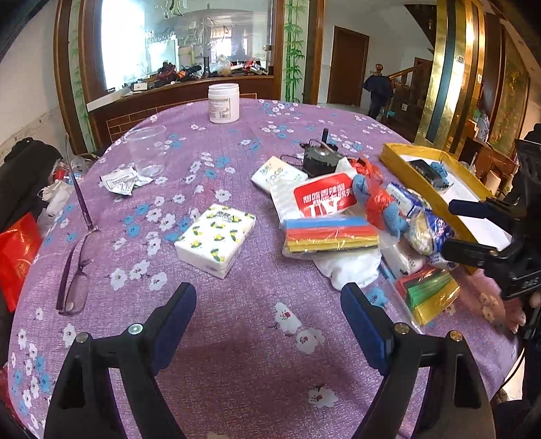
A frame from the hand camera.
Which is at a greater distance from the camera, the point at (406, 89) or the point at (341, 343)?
The point at (406, 89), I'd say.
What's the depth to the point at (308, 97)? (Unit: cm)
I'd say 124.7 centimeters.
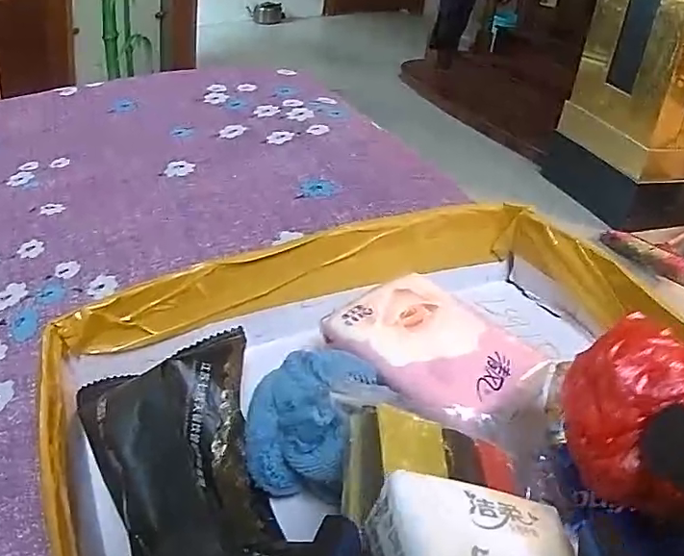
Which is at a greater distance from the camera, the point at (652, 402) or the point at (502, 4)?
The point at (502, 4), I'd say.
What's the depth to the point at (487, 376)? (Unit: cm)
I'd say 20.7 centimeters.
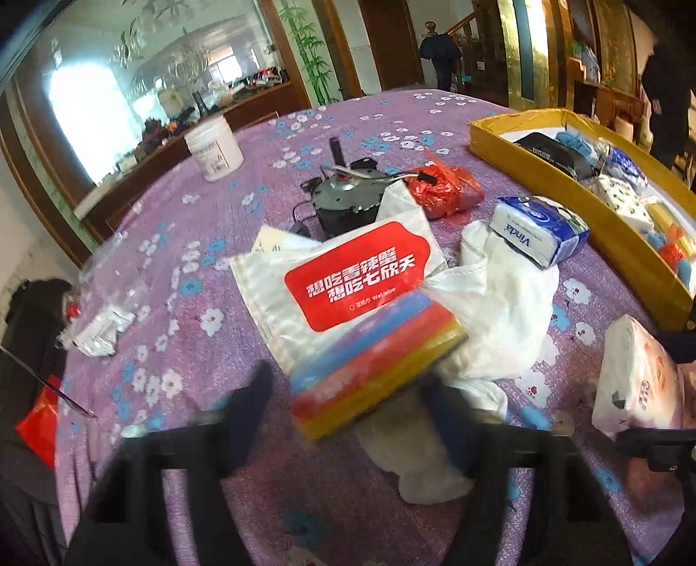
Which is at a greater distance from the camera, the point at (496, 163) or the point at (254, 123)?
The point at (254, 123), I'd say.
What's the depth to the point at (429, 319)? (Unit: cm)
I'd say 10.5 centimeters.
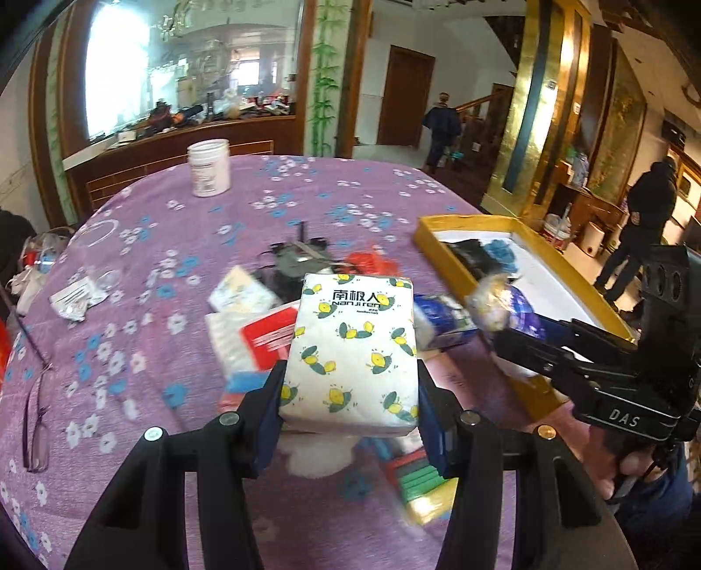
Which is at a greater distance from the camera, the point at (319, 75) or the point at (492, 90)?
The point at (492, 90), I'd say.
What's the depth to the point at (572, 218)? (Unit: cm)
I'd say 196.9 centimeters.
